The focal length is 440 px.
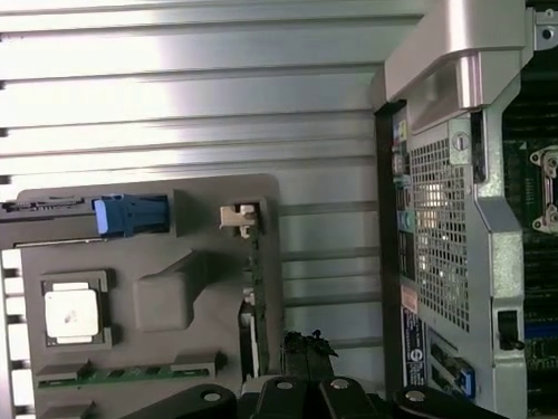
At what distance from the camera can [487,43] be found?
21.1 cm

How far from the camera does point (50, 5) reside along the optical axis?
0.37 meters

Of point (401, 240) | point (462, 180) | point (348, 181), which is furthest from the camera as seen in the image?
point (348, 181)

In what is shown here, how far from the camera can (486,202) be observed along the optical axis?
0.739 feet

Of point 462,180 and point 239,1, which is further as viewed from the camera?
point 239,1

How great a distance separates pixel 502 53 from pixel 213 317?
0.29m

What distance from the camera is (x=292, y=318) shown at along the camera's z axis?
382 mm

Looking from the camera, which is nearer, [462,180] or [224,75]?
[462,180]

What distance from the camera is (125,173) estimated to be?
0.38 m

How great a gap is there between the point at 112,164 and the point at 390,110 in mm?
236

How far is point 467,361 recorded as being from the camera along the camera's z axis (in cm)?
24.5

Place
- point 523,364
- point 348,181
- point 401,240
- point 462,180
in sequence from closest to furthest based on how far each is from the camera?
point 523,364
point 462,180
point 401,240
point 348,181

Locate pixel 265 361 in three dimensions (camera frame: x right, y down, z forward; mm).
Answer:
(-10, 109, 314)

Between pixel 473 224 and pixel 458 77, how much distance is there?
0.08 meters

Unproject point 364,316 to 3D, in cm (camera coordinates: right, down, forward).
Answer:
(7.5, 9.4, 38.2)

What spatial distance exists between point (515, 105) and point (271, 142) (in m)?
0.20

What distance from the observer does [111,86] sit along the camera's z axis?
375 mm

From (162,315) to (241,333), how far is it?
0.08 metres

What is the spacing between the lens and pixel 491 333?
0.21 meters

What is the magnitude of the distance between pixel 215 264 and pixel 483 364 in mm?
221

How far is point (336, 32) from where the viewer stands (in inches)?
14.85

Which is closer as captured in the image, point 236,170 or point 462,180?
point 462,180

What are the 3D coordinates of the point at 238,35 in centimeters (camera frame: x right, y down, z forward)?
(-3.5, -14.8, 37.6)
